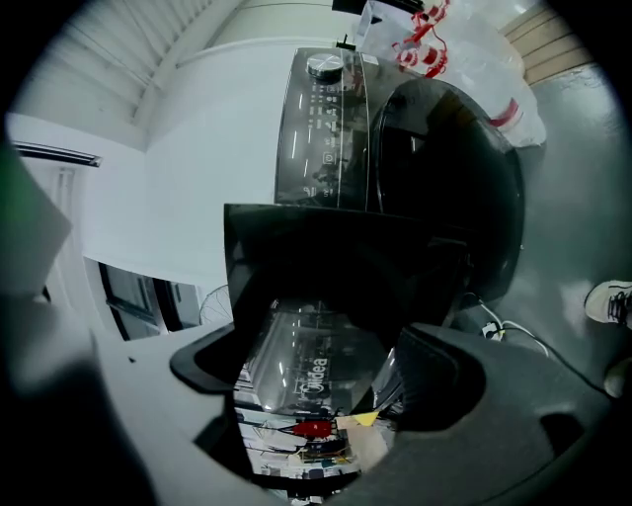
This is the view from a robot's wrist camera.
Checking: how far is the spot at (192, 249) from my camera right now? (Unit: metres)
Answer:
0.936 m
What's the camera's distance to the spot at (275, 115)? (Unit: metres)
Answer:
0.804 m
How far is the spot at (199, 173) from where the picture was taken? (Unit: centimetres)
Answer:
81.1 cm
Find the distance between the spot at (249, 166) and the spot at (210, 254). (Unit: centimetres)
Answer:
68.2 cm
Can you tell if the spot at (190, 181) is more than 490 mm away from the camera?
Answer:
yes
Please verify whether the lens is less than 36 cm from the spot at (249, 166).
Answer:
no
